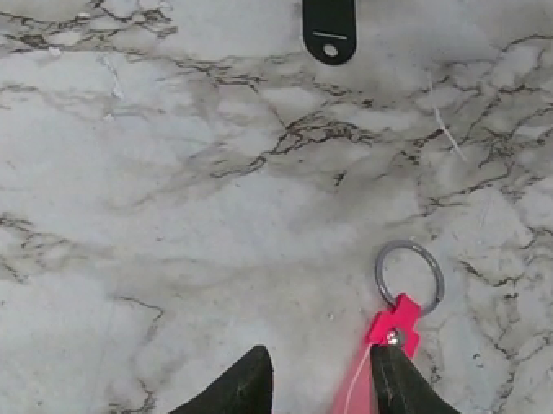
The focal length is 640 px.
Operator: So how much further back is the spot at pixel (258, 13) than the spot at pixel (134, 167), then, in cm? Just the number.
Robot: 3.6
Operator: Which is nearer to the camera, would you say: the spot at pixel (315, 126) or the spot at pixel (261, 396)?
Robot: spot at pixel (261, 396)
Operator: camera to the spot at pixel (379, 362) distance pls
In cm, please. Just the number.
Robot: 12.4
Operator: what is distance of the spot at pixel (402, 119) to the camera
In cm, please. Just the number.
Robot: 26.1
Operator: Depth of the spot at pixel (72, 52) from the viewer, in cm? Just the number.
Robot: 22.8
